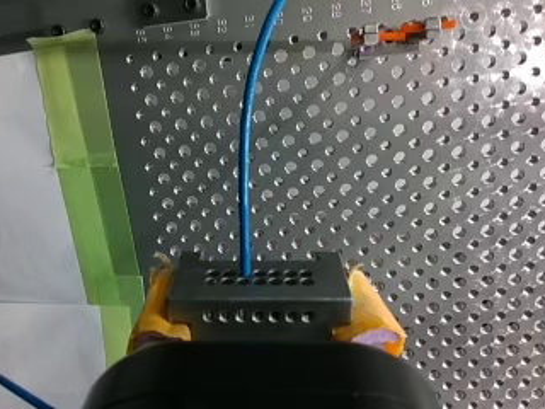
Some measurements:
Q1. What's the distance from my viewpoint to pixel (384, 28)? Reply in plain English.
A1. The depth is 36.0 cm.

Q2. How far is pixel (193, 33) from where the picture was taken? Reply in plain English.
A2. Depth: 36.9 cm.

Q3. Please report the distance between the lens and pixel (46, 208). Reply in plain English.
A3. Roughly 41.2 cm.

Q4. Let me know the depth of pixel (19, 351). Reply in plain English.
A4. Roughly 45.5 cm from the viewpoint.

Q5. What's the camera depth reading for pixel (133, 159)? Reply in plain English.
A5. That's 39.6 cm.

Q6. Distance of pixel (479, 375) from the lens? Reply in plain English.
A6. Depth: 41.9 cm.

